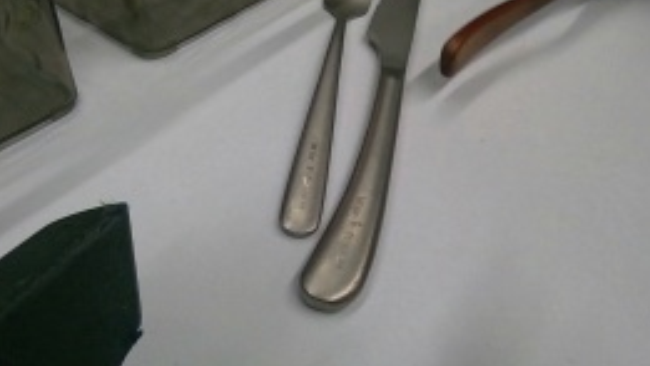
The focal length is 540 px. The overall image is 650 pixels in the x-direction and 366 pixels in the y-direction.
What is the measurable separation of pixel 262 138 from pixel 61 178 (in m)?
0.068

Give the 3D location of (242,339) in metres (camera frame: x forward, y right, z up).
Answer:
(0.148, -0.022, -0.043)

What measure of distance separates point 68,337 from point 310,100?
159mm

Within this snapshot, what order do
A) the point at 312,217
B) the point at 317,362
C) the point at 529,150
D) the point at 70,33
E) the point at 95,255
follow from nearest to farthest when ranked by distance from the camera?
the point at 95,255, the point at 317,362, the point at 312,217, the point at 529,150, the point at 70,33

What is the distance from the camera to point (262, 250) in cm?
16.7

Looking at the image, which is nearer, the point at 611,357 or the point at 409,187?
the point at 611,357

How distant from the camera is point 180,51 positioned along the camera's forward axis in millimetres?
231

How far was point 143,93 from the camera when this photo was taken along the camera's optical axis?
210mm

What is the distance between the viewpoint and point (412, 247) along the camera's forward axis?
17.3 cm

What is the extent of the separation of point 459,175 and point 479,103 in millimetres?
46

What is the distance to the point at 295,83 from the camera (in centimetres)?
22.3

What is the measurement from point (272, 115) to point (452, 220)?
0.079 metres

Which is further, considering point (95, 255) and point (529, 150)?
point (529, 150)

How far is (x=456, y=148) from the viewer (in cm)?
20.6

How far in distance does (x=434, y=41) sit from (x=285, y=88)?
0.267 ft

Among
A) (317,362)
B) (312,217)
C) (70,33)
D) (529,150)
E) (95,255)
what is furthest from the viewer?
(70,33)

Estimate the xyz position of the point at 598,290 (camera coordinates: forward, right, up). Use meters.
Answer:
(0.168, 0.088, -0.034)

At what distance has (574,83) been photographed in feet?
0.799

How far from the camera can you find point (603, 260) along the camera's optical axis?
0.579ft

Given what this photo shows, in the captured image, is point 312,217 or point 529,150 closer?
point 312,217

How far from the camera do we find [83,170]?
18.2cm

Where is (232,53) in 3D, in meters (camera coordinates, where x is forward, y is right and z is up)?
(0.233, -0.039, 0.055)

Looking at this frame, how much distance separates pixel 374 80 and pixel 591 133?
3.67 inches
